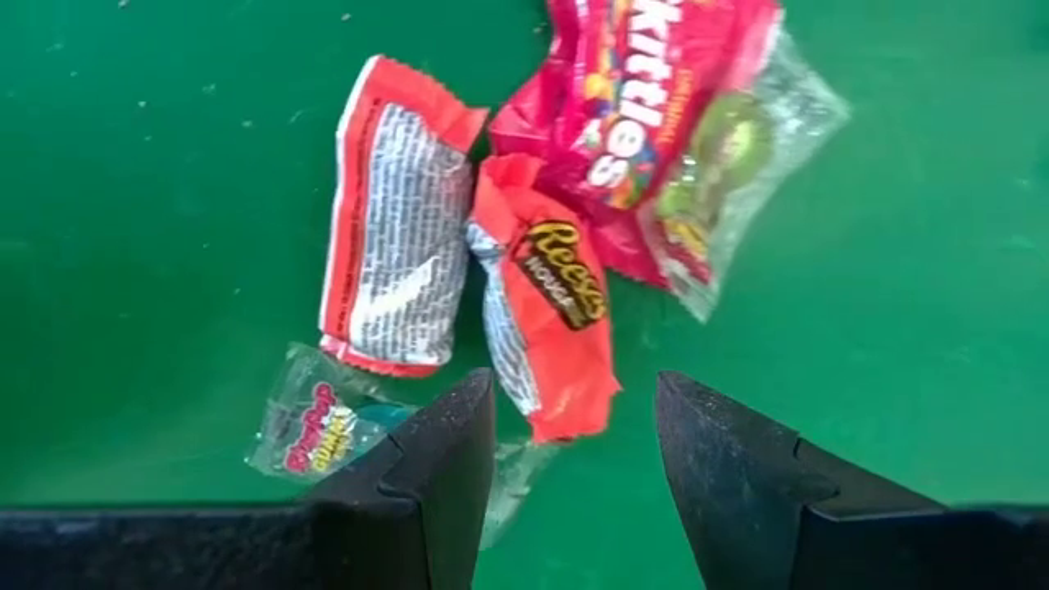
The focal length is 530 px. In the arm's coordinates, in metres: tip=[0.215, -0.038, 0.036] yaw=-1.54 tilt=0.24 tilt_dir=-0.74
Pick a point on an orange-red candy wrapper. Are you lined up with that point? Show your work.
Orange-red candy wrapper: pixel (548, 328)
Spot straight below the gripper: (552, 358)
Offset right in the picture ≈ -0.001 m
Offset up in the picture ≈ 0.008 m
Picture right, in the arm's axes = (cos(yaw), sin(yaw)) = (cos(-1.54), sin(-1.54)) = (0.031, -1.000)
Picture up, in the arm's axes = (-sin(yaw), cos(yaw)) = (1.000, 0.031)
Move = offset right · picture right + offset up · picture up = -0.001 · (0.031, -1.000) + 0.008 · (1.000, 0.031) = (0.008, 0.001) m
Goal = tip + move = (0.215, -0.038) + (0.008, 0.001) = (0.223, -0.037) m
Length of the move = √(0.008² + 0.001²) = 0.008 m
Lined up (within 0.02 m)? 0.008 < 0.02, so yes
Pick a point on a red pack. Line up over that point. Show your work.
Red pack: pixel (646, 54)
Spot straight below the gripper: (552, 358)
Offset right in the picture ≈ 0.025 m
Offset up in the picture ≈ 0.075 m
Picture right, in the arm's axes = (cos(yaw), sin(yaw)) = (cos(-1.54), sin(-1.54)) = (0.031, -1.000)
Picture up, in the arm's axes = (-sin(yaw), cos(yaw)) = (1.000, 0.031)
Move = offset right · picture right + offset up · picture up = 0.025 · (0.031, -1.000) + 0.075 · (1.000, 0.031) = (0.076, -0.023) m
Goal = tip + move = (0.215, -0.038) + (0.076, -0.023) = (0.291, -0.061) m
Length of the move = √(0.076² + (-0.023)²) = 0.079 m
Lined up to begin with (within 0.02 m)? 0.079 ≥ 0.02, so no
